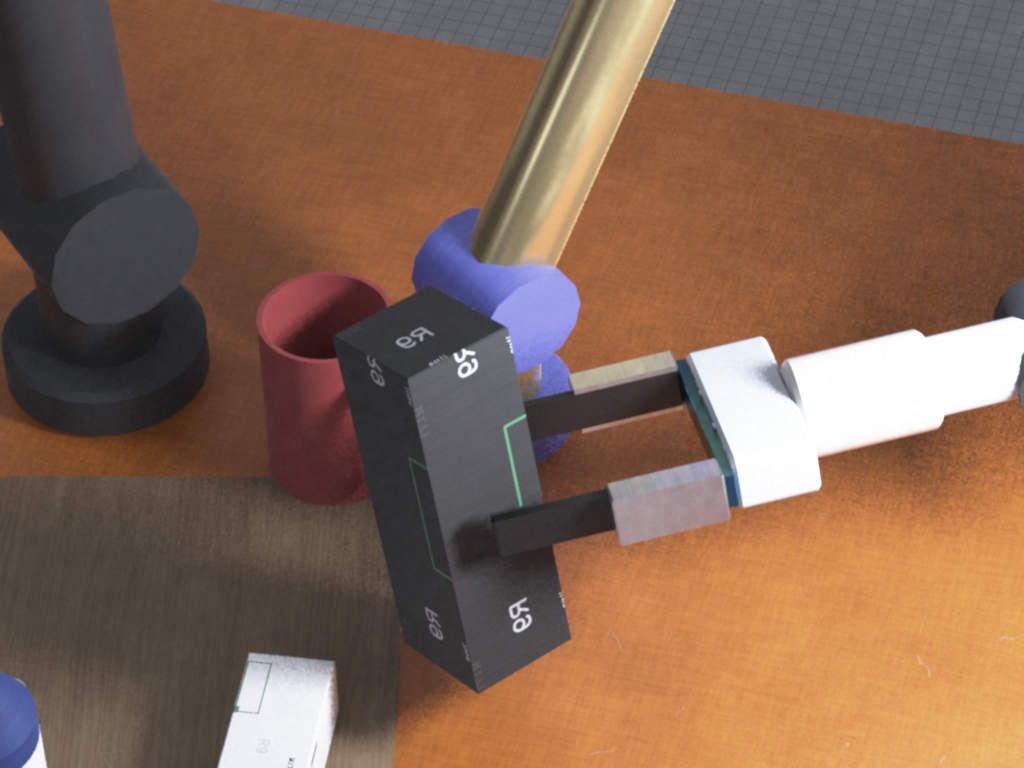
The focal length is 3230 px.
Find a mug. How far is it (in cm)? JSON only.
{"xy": [312, 387], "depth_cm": 181.1}
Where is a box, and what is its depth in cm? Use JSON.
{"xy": [451, 483], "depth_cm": 163.9}
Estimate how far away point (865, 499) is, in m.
1.875
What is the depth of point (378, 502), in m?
1.696
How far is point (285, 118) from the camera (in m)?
2.141
